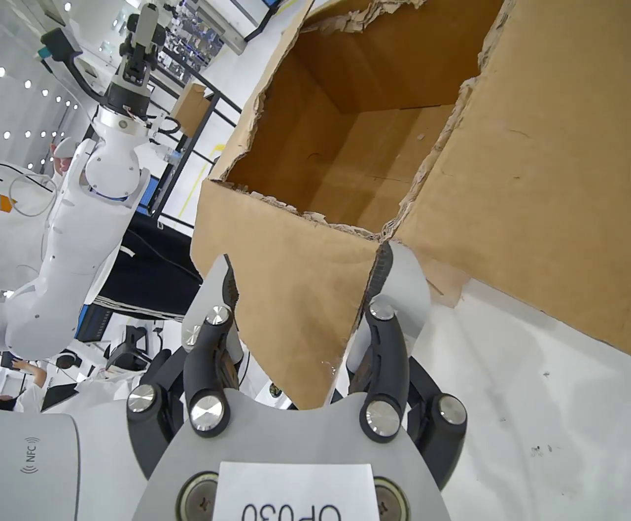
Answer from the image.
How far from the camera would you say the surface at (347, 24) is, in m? 0.24 m
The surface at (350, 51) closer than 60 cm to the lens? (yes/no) yes
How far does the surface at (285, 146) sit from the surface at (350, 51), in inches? 6 in
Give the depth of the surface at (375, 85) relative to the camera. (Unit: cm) 31 cm
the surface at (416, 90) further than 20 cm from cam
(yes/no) yes
